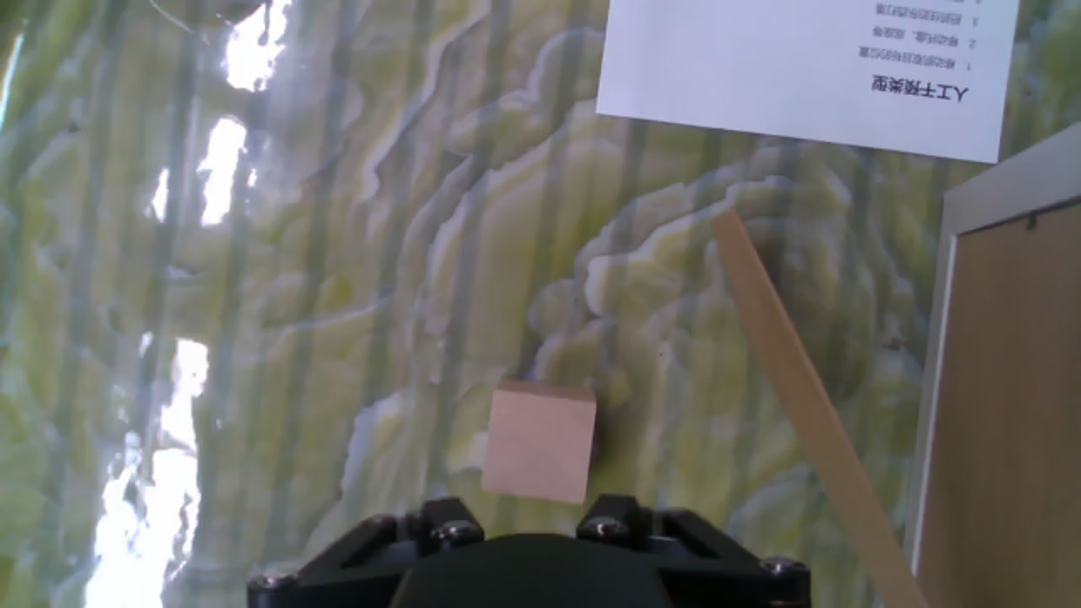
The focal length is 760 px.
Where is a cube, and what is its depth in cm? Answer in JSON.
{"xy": [541, 443], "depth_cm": 35.7}
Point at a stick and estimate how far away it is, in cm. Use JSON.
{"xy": [803, 397], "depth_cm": 33.4}
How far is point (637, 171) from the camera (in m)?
0.397
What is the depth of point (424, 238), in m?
0.399
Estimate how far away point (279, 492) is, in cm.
40.2
